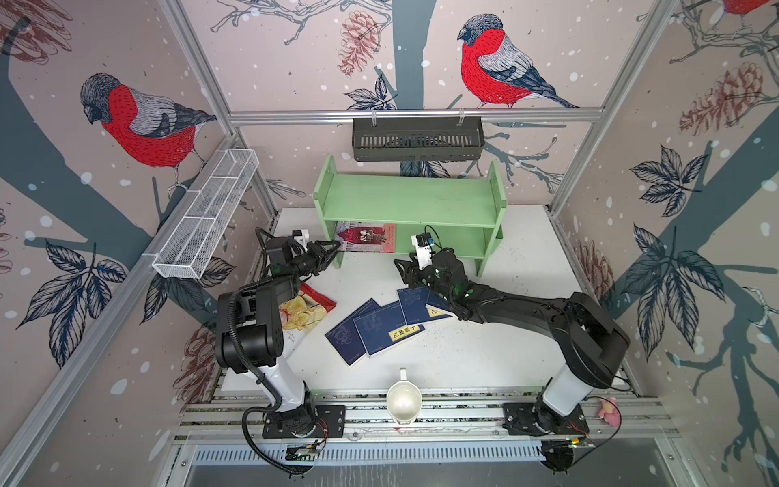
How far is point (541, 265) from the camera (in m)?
1.062
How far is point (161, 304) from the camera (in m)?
0.703
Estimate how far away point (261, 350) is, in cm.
47.9
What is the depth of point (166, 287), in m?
0.721
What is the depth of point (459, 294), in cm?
67.0
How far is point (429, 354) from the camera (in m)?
0.855
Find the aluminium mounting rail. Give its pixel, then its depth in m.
(609, 419), 0.729 m
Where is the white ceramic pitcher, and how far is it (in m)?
(404, 398), 0.766 m
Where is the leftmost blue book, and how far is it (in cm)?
(345, 337), 87.6 cm
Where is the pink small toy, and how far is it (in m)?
(608, 410), 0.738 m
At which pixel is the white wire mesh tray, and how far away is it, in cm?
(195, 234), 74.4 cm
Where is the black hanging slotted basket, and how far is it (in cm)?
(374, 138), 95.3 cm
